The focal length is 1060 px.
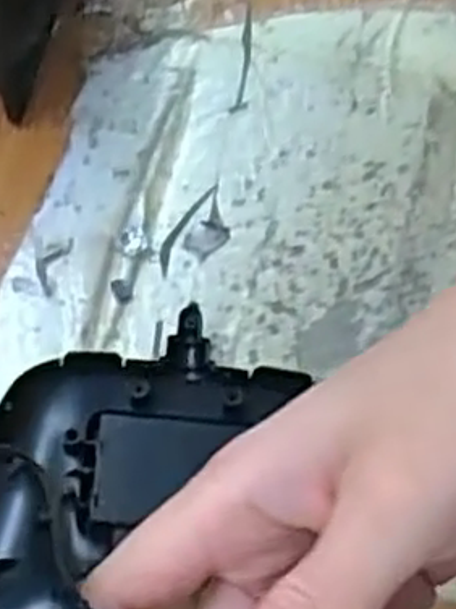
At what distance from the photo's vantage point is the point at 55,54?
1.351ft

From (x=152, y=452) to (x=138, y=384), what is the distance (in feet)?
0.075

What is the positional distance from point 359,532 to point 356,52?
0.254m

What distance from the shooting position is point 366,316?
1.208 feet

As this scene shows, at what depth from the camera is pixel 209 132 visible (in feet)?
1.308

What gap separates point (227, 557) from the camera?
0.228 meters

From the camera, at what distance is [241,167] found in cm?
39.2

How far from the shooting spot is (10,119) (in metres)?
0.397

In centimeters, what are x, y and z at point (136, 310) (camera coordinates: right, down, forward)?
(-3.1, 0.2, 36.2)

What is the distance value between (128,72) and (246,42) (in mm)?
48

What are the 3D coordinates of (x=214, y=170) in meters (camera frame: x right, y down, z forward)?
(-0.005, -0.049, 0.391)

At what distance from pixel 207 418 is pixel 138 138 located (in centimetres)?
11.7

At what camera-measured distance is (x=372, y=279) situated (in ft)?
1.230

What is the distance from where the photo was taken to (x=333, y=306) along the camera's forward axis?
14.53 inches

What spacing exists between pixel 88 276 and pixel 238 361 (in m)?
0.060

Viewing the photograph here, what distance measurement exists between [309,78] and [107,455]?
0.570 ft

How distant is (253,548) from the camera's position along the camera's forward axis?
8.98 inches

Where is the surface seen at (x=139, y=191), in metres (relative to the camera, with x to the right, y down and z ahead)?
(-0.032, -0.041, 0.384)
